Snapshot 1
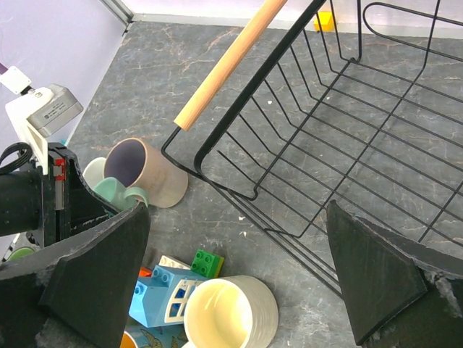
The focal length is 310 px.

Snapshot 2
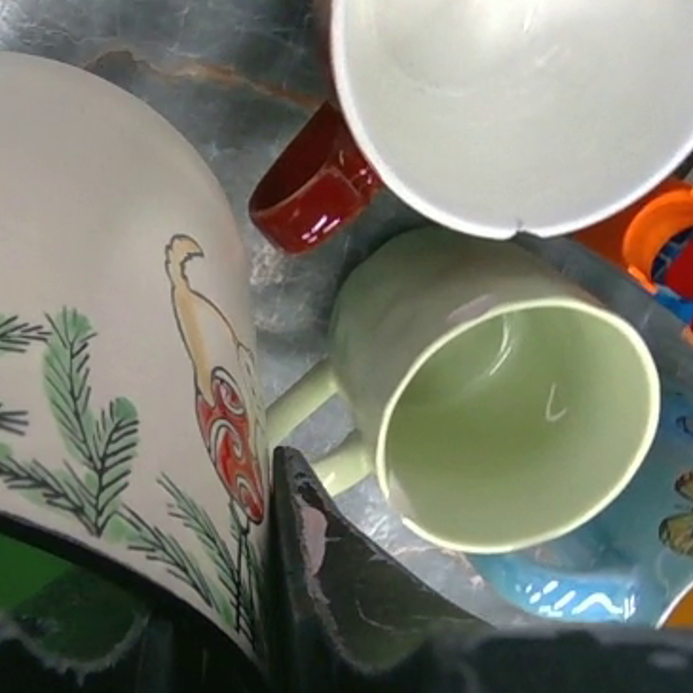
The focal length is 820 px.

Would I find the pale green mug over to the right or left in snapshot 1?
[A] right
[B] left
B
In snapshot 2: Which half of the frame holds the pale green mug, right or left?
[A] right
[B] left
A
